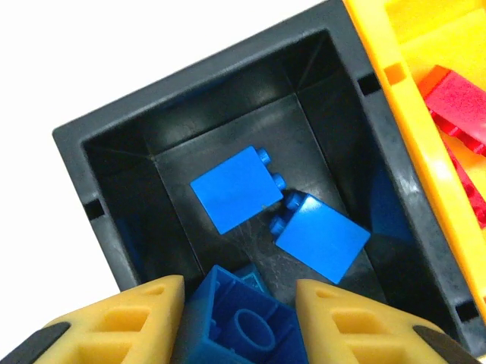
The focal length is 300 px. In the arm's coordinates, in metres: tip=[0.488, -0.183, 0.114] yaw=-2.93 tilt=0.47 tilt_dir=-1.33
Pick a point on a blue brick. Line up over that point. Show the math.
Blue brick: at (238, 189)
Spot straight below the gripper: (240, 293)
Gap right in the image ≈ -0.002 m
Gap up in the image ≈ 0.033 m
Image right, in the arm's axes = (cos(yaw), sin(yaw)) = (cos(-2.93), sin(-2.93)) = (-0.978, -0.210)
Image up, in the arm's axes = (-sin(yaw), cos(yaw)) = (0.210, -0.978)
Move = gap right × image right + gap up × image up = -0.002 × (-0.978, -0.210) + 0.033 × (0.210, -0.978) = (0.009, -0.032) m
Target = tip + move = (0.488, -0.183) + (0.009, -0.032) = (0.497, -0.215) m
Length of the move = √(0.009² + (-0.032)²) = 0.033 m
Lined up before the move (within 0.02 m)? 0.033 ≥ 0.02, so no
